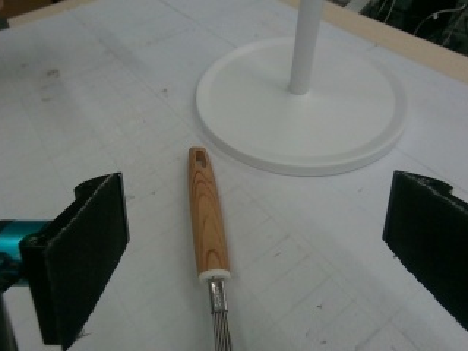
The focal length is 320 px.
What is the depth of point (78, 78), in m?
0.382
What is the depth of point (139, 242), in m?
0.228
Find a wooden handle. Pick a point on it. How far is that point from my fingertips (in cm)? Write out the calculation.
Where the fingertips would meet: at (247, 199), depth ≈ 11.2 cm
Wooden handle: at (208, 230), depth ≈ 21.0 cm
Ahead = object depth - fingertip depth = 21.0 - 11.2 = 9.8 cm
Right of the fingertips ≈ -1.8 cm
Down from the fingertips ≈ 2.8 cm
Total distance = sqrt(ahead^2 + right^2 + down^2) = sqrt(9.8^2 + (-1.8)^2 + 2.8^2) = 10.3 cm
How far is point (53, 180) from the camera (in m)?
0.276
